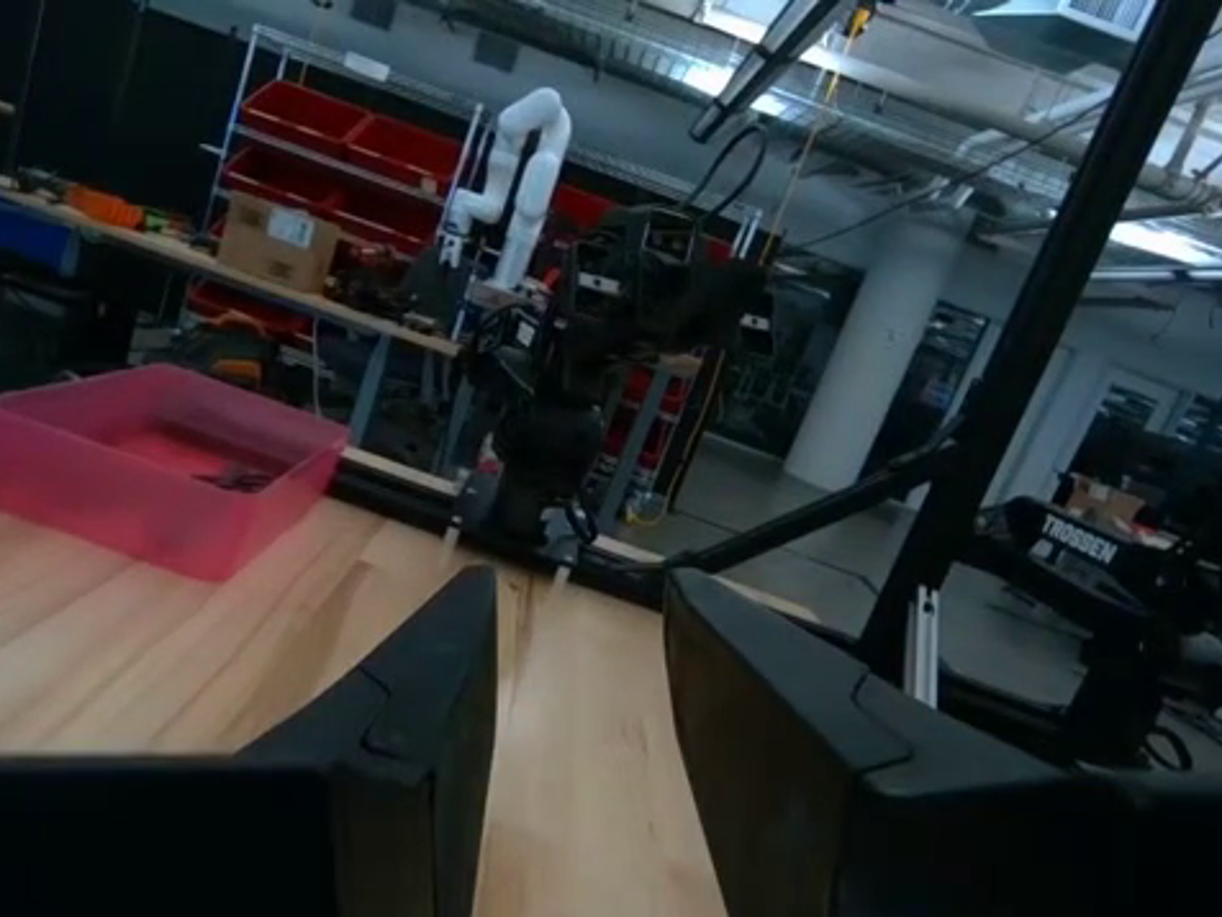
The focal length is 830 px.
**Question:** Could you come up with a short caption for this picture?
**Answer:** A black gripper reaches over a wooden tabletop in a busy robotics workshop.

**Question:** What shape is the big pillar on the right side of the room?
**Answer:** A round cylinder

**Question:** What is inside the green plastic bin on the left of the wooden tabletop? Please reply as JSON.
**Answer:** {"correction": "The bin is pinkish red, not green", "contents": "a few small dark items"}

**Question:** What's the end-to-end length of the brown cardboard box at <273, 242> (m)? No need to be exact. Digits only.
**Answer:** 0.4

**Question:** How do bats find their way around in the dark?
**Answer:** Many bats use echolocation, making high-pitched calls and listening for the echoes.

